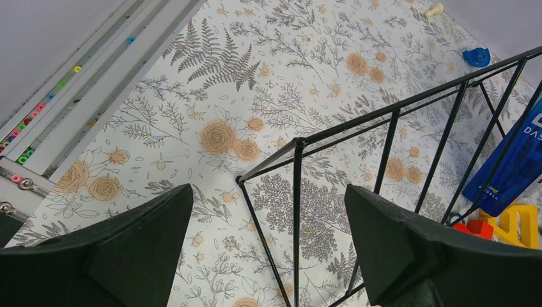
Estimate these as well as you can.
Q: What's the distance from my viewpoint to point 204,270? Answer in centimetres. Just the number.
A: 32.5
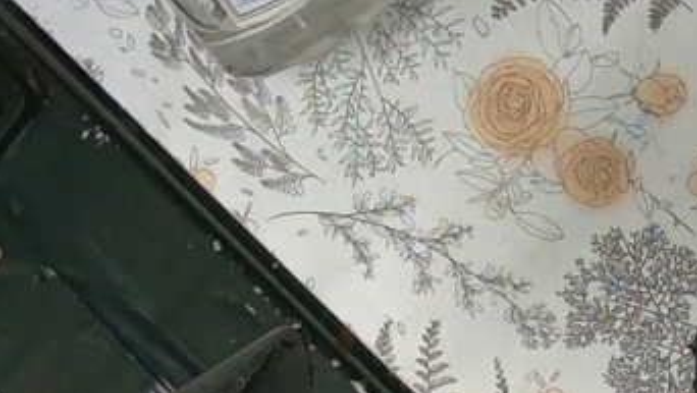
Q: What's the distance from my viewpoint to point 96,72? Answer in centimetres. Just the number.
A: 41.6
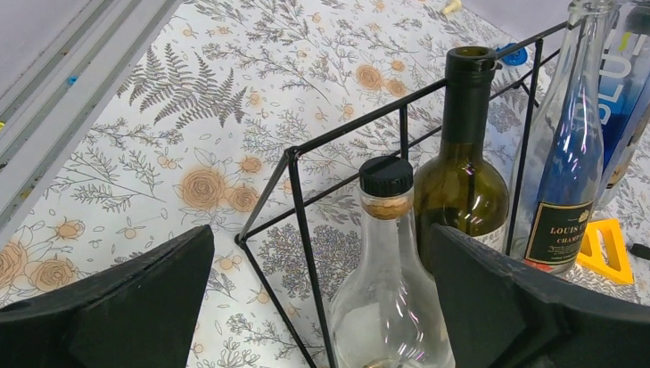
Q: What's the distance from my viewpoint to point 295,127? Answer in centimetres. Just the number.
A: 44.3
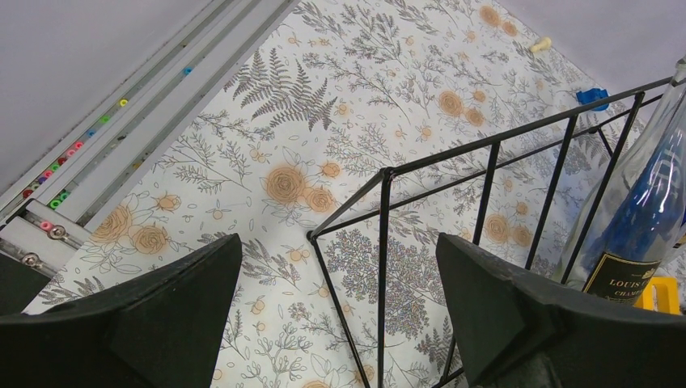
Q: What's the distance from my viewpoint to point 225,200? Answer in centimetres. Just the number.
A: 35.7
